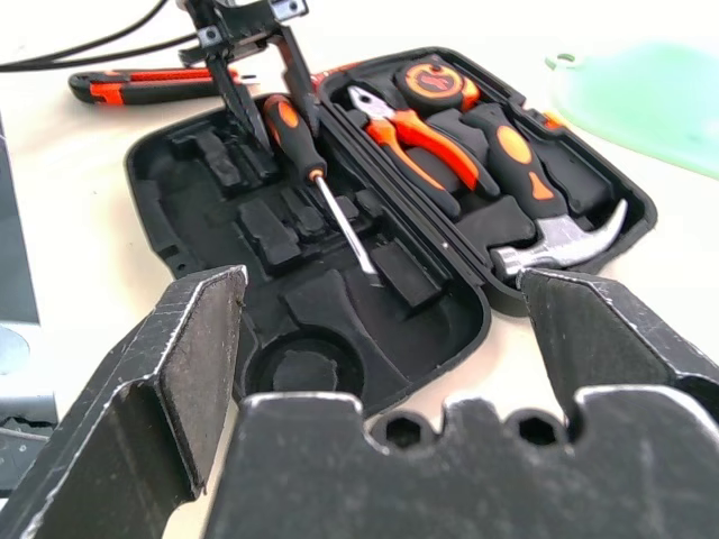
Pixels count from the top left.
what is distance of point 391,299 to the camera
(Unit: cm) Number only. 25.6
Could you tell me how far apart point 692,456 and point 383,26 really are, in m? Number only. 0.516
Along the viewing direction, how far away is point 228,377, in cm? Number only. 8.8
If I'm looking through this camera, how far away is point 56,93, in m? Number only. 0.390
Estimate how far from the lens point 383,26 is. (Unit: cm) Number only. 47.9
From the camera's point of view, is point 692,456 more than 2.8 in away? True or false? false
